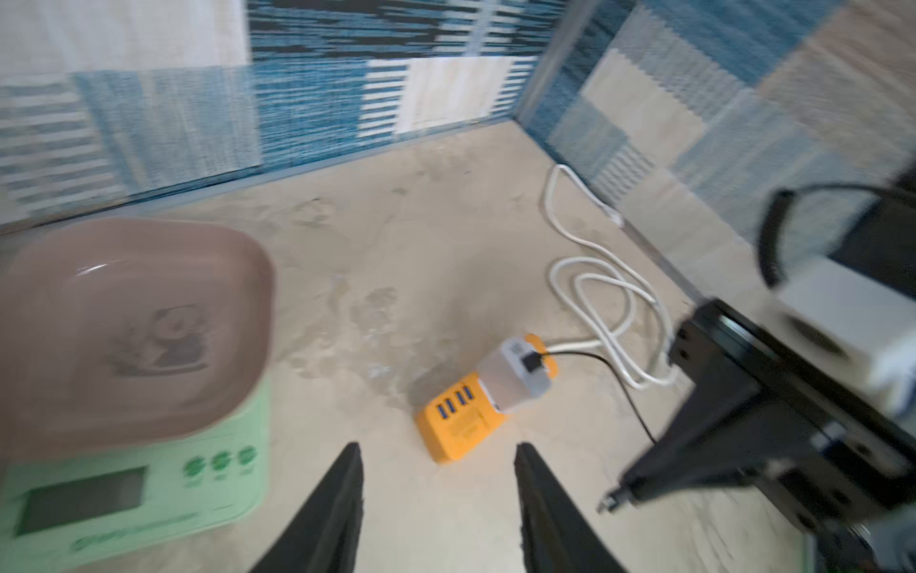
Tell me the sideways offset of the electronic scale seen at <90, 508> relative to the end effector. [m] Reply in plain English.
Lining my fingers up with the electronic scale seen at <90, 508> takes a sideways move of 0.200 metres left.
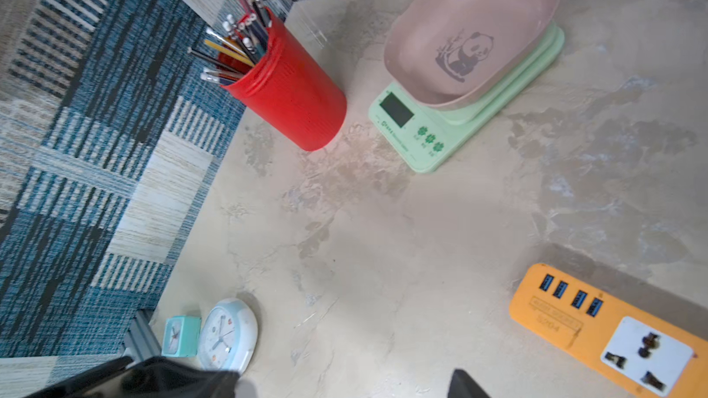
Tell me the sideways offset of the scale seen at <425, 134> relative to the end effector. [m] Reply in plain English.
Lining my fingers up with the scale seen at <425, 134> takes a sideways move of 0.094 metres right.
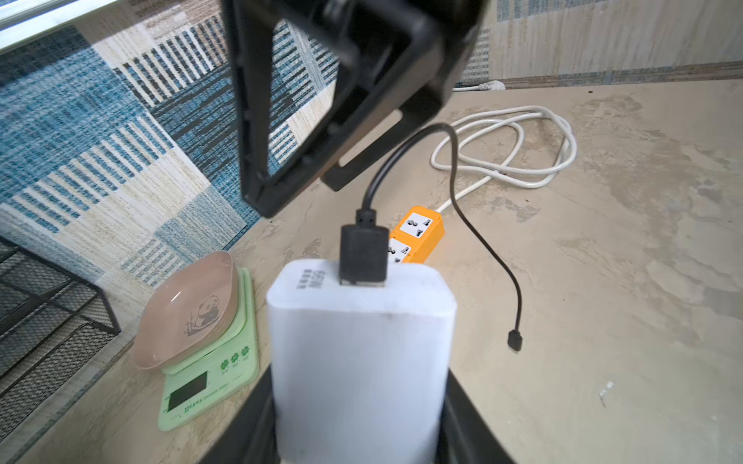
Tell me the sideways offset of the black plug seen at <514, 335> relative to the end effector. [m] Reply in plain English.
Lining my fingers up with the black plug seen at <514, 335> takes a sideways move of 0.151 metres right.
